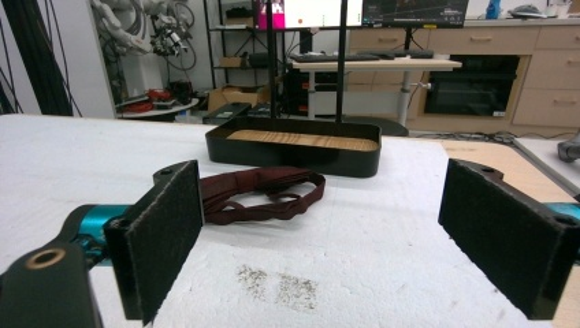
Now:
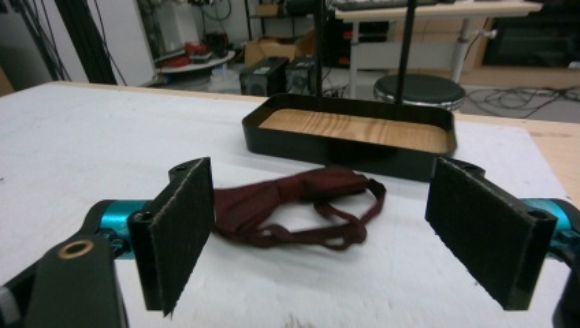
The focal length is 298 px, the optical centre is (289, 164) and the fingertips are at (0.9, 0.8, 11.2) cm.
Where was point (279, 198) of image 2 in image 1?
[236, 185]
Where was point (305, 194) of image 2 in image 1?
[258, 183]
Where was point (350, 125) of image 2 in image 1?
[300, 139]
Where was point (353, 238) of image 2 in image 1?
[297, 209]
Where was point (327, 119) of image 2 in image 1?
[281, 136]
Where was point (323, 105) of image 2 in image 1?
[277, 126]
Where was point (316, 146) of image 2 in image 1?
[271, 155]
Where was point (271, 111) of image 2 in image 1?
[232, 131]
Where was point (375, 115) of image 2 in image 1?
[321, 132]
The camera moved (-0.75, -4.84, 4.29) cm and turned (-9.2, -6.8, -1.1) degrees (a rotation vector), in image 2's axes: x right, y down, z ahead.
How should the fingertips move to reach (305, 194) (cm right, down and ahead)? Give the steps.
Match in image 1: (258, 183)
Lens distortion: small
Without the rotation = (258, 183) rotated by (9.2, 6.8, 1.1) degrees = (294, 135)
Parallax in y = 135 - 194 = -59 px
Pixels from centre = 135 - 164 = -29 px
Depth = (focal length * move down - pixels from centre * move ahead) / parallax = (298 * (-4.84) - (-29) * 4.29) / (-59) = (-1442.32 - (-124.41)) / (-59) = -1317.91 / (-59) = 22.3 cm
Right of the camera = (x - centre x) * depth / focal length = (305 - 289) * 22.3 / 298 = 1.2 cm
Down from the camera = (y - centre y) * depth / focal length = (194 - 164) * 22.3 / 298 = 2.2 cm
From the fingertips = (right, down, depth) - fingertips = (1.2, 2.2, 22.3) - (0.9, 0.8, 11.2) = (0.3, 1.4, 11.1) cm
Between the fingers? no
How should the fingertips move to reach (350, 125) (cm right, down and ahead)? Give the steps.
Match in image 1: (300, 139)
Lens distortion: small
Without the rotation = (300, 139) rotated by (9.2, 6.8, 1.1) degrees = (338, 90)
Parallax in y = 90 - 125 = -35 px
Pixels from centre = 90 - 164 = -74 px
Depth = (focal length * move down - pixels from centre * move ahead) / parallax = (298 * (-4.84) - (-74) * 4.29) / (-35) = (-1442.32 - (-317.46)) / (-35) = -1124.86 / (-35) = 32.1 cm
Right of the camera: about 6.7 cm
Down from the camera: about -4.3 cm
From the fingertips = (right, down, depth) - fingertips = (6.7, -4.3, 32.1) - (0.9, 0.8, 11.2) = (5.8, -5.1, 20.9) cm
Between the fingers? no
